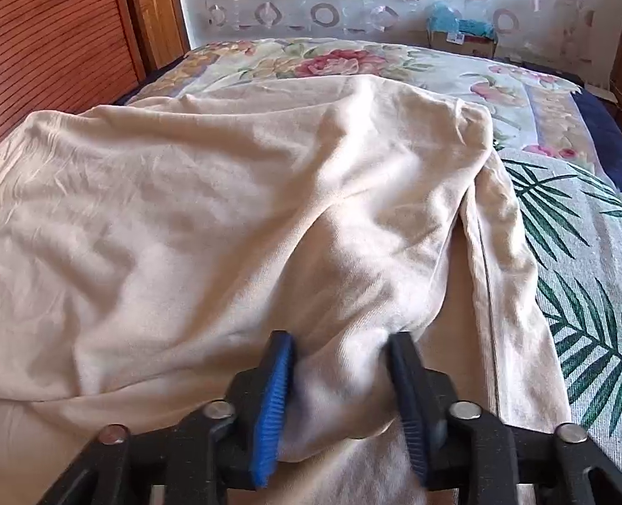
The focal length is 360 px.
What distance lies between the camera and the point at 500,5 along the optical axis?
1253 mm

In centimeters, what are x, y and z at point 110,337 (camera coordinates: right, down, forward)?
(-8.5, 3.5, 13.4)

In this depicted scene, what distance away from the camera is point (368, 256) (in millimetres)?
123

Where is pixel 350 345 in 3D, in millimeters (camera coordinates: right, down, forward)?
(11, 27, 102)

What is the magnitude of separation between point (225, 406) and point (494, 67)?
4.038 ft

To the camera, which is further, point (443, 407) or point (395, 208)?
point (395, 208)

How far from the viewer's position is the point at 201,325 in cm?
13.2

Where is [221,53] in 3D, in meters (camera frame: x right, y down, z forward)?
(-0.315, -0.669, 1.077)

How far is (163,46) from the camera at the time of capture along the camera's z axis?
1767 mm

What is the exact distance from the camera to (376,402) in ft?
0.319

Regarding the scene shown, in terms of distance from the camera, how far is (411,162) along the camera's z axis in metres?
0.163

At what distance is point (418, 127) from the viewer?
7.16 inches

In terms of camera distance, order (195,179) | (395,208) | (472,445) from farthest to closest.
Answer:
(195,179)
(395,208)
(472,445)

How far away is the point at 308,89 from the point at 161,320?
167 millimetres

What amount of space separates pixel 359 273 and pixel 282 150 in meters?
0.090

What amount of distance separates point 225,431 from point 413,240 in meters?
0.094

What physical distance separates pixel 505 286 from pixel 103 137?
280mm

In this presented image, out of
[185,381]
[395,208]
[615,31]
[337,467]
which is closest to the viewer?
[337,467]

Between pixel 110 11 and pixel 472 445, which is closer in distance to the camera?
pixel 472 445

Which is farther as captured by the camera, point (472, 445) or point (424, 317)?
point (424, 317)

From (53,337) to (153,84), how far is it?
1033 millimetres

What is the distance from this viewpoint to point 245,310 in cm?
12.9

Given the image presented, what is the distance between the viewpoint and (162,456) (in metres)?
0.063
